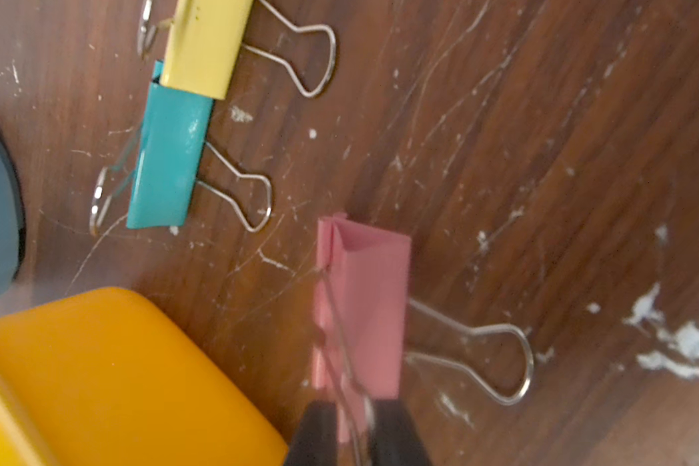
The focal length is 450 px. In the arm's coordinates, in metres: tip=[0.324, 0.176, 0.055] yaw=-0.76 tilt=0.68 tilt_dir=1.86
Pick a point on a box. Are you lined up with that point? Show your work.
Box: at (103, 393)
Going straight down, the gripper lands at: (418, 347)
Gap right in the image ≈ -0.080 m
Gap up in the image ≈ -0.018 m
Image right, in the arm's axes = (cos(yaw), sin(yaw)) = (cos(-0.76), sin(-0.76)) = (0.725, -0.689)
Image up, in the arm's axes = (-sin(yaw), cos(yaw)) = (0.689, 0.725)
Move = gap right · image right + gap up · image up = -0.080 · (0.725, -0.689) + (-0.018) · (0.689, 0.725) = (-0.070, 0.042) m
Goal = tip + move = (0.324, 0.176) + (-0.070, 0.042) = (0.254, 0.218) m
Distance to move = √((-0.070)² + 0.042²) = 0.082 m
Lined up (within 0.02 m)? 0.082 ≥ 0.02, so no
